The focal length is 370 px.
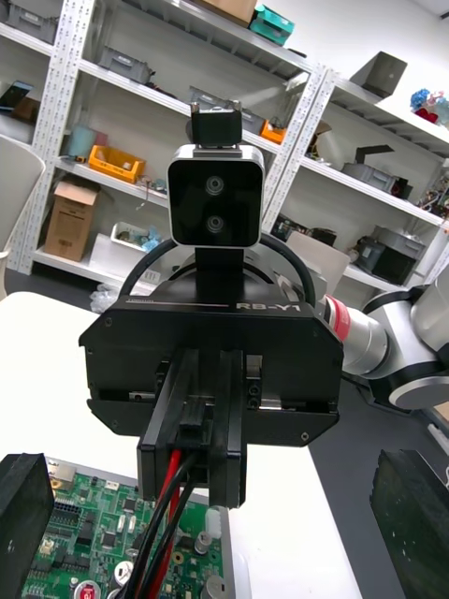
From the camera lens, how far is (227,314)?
0.520 ft

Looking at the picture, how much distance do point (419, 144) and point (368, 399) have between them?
200.4cm

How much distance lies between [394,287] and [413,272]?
0.24 m

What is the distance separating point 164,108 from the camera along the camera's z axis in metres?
2.63

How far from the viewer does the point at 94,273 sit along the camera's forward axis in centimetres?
255.4

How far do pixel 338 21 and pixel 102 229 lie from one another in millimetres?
2205

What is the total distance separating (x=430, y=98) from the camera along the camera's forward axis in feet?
8.11

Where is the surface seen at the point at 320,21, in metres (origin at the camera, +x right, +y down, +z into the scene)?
(0.674, -1.880, 2.468)

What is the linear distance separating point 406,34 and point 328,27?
1.835 feet

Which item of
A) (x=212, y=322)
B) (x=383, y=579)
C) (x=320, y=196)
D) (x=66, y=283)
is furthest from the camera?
(x=320, y=196)

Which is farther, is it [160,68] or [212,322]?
[160,68]

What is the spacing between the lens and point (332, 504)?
1627 mm

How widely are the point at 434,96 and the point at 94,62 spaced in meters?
2.27

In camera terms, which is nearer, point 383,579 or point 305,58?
point 383,579

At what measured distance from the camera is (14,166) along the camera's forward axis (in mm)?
1233

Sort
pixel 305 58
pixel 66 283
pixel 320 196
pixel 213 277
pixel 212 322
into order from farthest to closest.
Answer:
1. pixel 320 196
2. pixel 66 283
3. pixel 305 58
4. pixel 213 277
5. pixel 212 322

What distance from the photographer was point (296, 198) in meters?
2.99

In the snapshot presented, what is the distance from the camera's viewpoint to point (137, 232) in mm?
2709

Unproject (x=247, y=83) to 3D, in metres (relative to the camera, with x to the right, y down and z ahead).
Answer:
(0.192, -1.580, 2.683)

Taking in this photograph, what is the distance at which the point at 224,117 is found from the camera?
0.553ft

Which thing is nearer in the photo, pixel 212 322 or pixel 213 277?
pixel 212 322

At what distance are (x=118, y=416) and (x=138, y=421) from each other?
0.034 feet

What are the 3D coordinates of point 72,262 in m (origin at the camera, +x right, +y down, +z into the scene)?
(-1.034, -0.247, 2.545)
